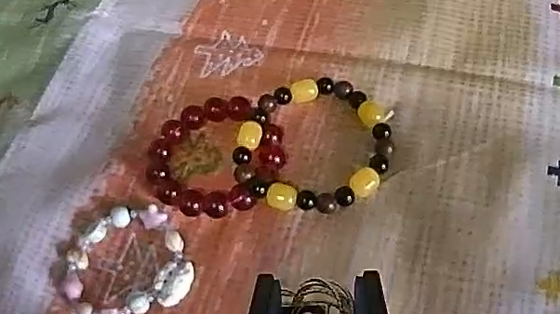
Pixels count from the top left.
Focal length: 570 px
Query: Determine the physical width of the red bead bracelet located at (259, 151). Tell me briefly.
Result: Maybe 6.5 cm.
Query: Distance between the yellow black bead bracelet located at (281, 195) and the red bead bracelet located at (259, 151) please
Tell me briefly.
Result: Estimated: 2.9 cm.
